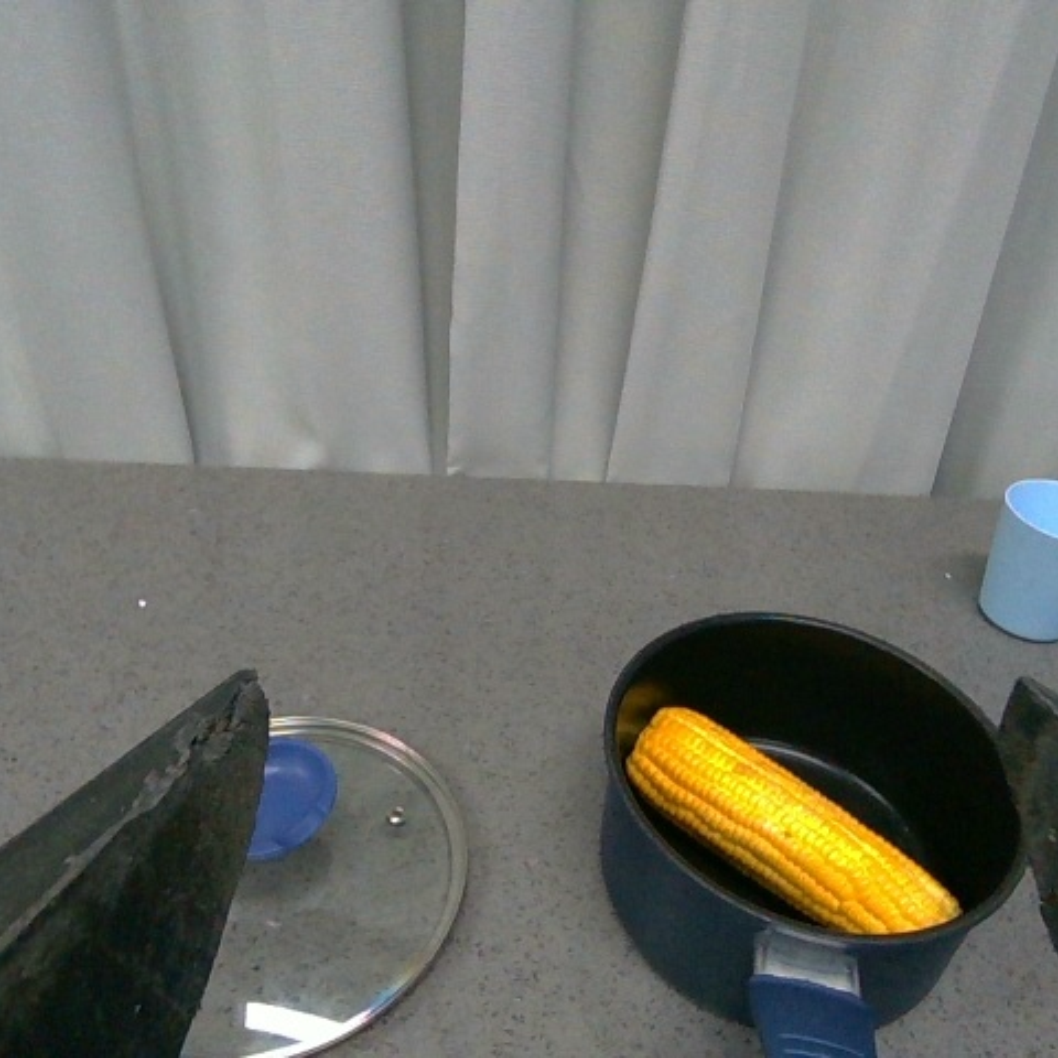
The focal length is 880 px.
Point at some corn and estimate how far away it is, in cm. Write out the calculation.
Position in the image: (730, 794)
Opposite edges: (760, 880), (820, 793)
Apparent size = sqrt((820 - 760)^2 + (880 - 793)^2) = 106 px
Real size: about 4.4 cm
Distance = focal length * real size / apparent size = 880 * 4.4 / 106 = 36.5 cm
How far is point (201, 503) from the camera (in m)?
0.63
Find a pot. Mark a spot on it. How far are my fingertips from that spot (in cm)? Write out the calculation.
Where the fingertips would meet: at (633, 703), depth: about 10.2 cm
Pot: at (823, 695), depth: about 43.9 cm
Forward = object depth - fingertip depth = 43.9 - 10.2 = 33.7 cm
Right of the fingertips: about 12.9 cm
Down from the fingertips: about 5.8 cm
Straight-line distance = sqrt(forward^2 + right^2 + down^2) = sqrt(33.7^2 + 12.9^2 + 5.8^2) = 36.5 cm
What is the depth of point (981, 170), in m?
0.57
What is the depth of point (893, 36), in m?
0.53
